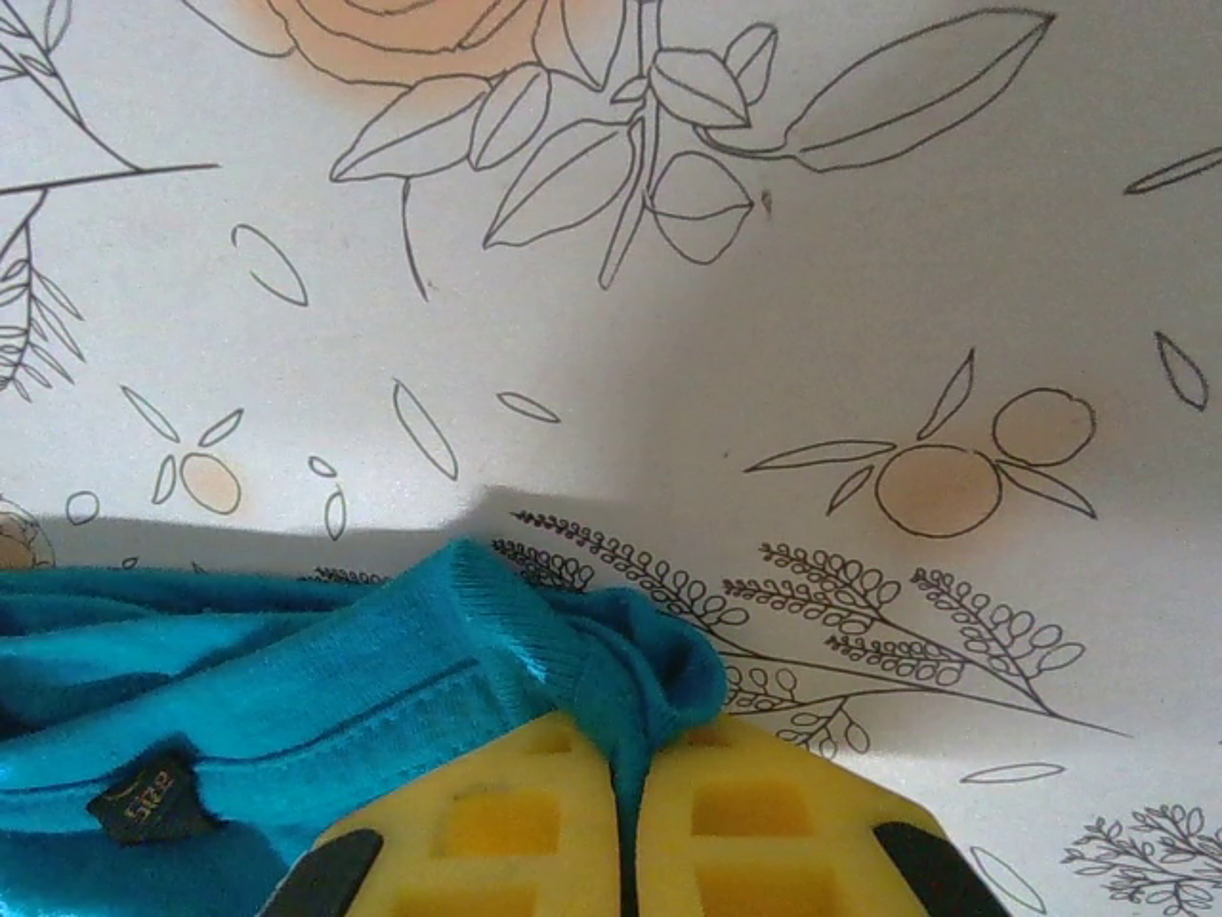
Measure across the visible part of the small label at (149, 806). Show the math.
Real span ≈ 1.2 cm
Opposite edges: (133, 770), (165, 840)
Apparent span = √((165 − 133)² + (840 − 770)²) = 77 px
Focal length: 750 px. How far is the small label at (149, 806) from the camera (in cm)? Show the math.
Depth = focal length × real span ÷ apparent span = 750 × 1.2 ÷ 77 = 11.7 cm
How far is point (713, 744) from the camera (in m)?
0.078
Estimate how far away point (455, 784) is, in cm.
7.1
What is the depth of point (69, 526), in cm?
11.0
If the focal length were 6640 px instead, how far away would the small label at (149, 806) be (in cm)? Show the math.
Depth = focal length × real span ÷ apparent span = 6640 × 1.2 ÷ 77 = 103.5 cm
